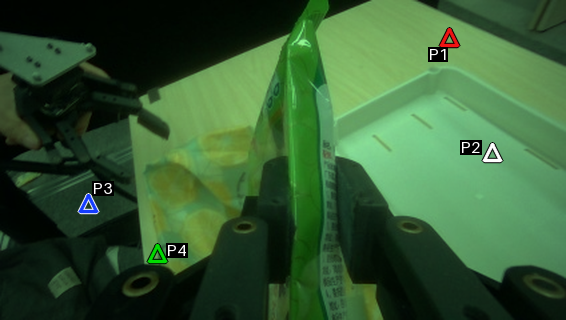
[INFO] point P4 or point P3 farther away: Point P3.
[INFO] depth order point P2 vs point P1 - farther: Point P1.
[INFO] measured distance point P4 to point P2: 15.9 in.
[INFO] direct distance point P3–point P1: 58.7 in.
